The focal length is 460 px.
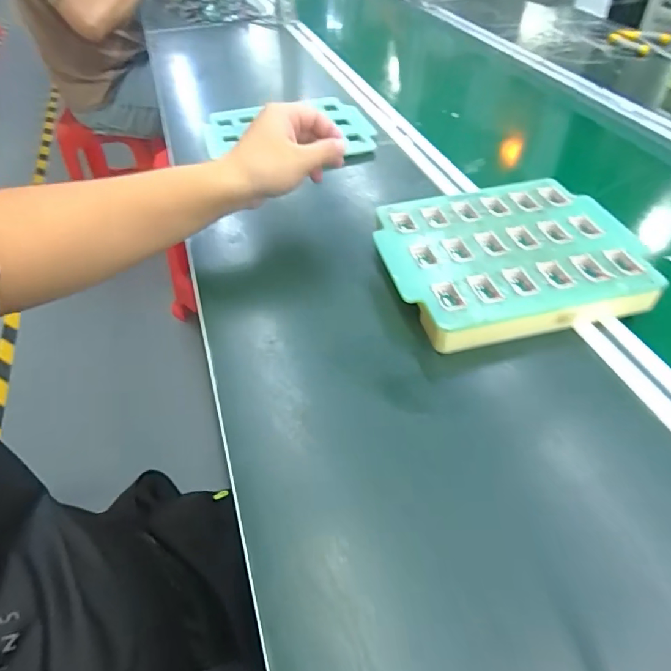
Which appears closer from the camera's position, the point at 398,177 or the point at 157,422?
the point at 398,177

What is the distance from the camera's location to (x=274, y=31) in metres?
1.057

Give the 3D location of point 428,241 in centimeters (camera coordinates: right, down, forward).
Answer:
(8.8, -8.8, 43.6)

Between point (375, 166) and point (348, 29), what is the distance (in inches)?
46.00

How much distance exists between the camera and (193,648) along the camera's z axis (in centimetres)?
31.6

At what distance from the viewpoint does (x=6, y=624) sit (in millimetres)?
219

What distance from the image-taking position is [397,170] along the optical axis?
1.937 ft

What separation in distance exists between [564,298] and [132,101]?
1382 millimetres

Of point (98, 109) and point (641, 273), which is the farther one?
point (98, 109)

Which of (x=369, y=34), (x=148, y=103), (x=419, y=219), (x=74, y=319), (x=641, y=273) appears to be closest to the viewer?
(x=641, y=273)

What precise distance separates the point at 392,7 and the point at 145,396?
1.264 metres

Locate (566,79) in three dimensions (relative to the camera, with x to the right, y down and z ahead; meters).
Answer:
(0.391, -0.434, 0.784)

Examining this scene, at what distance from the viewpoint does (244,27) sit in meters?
1.054

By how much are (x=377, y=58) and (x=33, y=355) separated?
138.4 centimetres

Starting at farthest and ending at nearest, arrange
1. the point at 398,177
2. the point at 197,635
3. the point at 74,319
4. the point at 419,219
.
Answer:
the point at 74,319
the point at 398,177
the point at 419,219
the point at 197,635

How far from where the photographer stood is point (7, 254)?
36.1cm

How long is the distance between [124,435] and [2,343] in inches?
32.62

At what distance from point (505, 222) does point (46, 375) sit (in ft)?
2.760

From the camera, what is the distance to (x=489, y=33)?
968mm

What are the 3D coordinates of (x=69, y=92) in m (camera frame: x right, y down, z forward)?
(-0.772, -0.709, 1.343)

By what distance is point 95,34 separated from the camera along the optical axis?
1131 mm

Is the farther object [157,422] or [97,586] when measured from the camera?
[157,422]

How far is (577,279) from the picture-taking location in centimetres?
38.8
